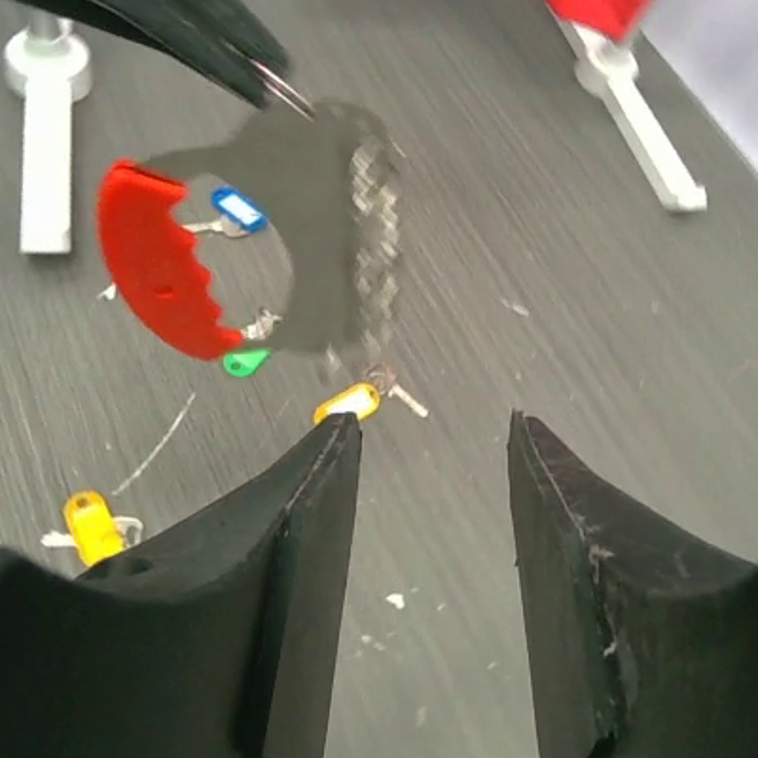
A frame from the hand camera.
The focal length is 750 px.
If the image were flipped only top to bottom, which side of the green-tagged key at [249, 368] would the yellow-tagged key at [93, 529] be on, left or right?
Left
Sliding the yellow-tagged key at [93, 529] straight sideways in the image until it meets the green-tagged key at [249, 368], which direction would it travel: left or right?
Right
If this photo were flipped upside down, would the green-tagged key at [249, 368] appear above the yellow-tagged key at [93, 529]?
No
